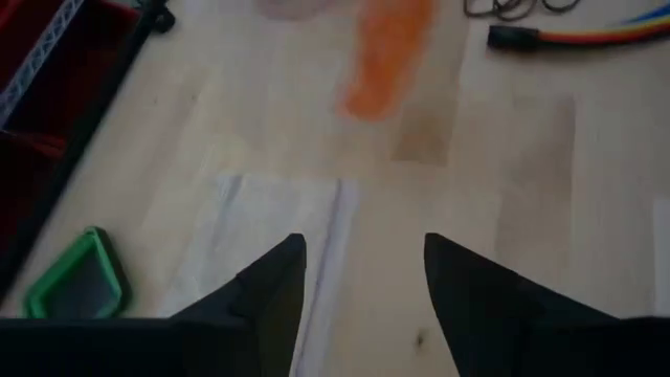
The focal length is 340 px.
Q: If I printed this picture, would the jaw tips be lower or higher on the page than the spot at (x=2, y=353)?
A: higher
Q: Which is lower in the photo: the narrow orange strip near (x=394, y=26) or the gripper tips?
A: the gripper tips
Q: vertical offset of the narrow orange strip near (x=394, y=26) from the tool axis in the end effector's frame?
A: up: 9.6cm
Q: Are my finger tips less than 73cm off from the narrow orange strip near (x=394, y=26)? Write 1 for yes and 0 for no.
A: 1
